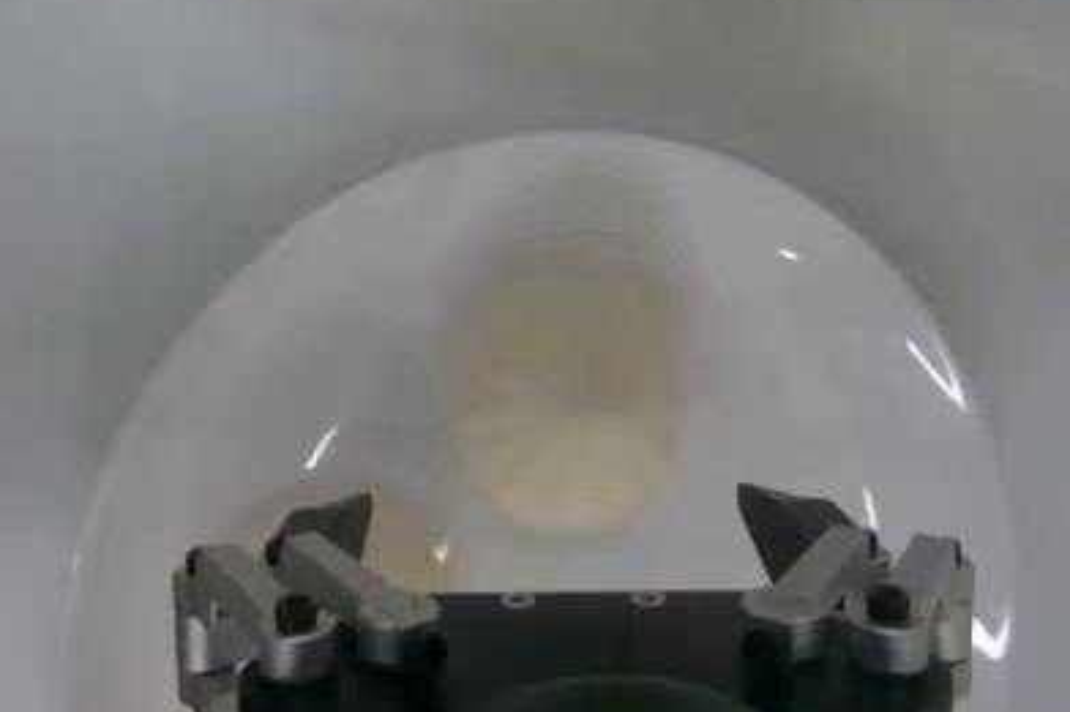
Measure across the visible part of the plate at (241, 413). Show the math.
Real span: about 30.3 cm
Edge pixels: (102, 480), (978, 412)
Span in pixels = sqrt((978 - 102)^2 + (480 - 412)^2) = 879 px
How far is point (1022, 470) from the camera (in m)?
0.356
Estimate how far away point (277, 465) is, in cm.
27.8
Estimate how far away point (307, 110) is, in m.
0.288
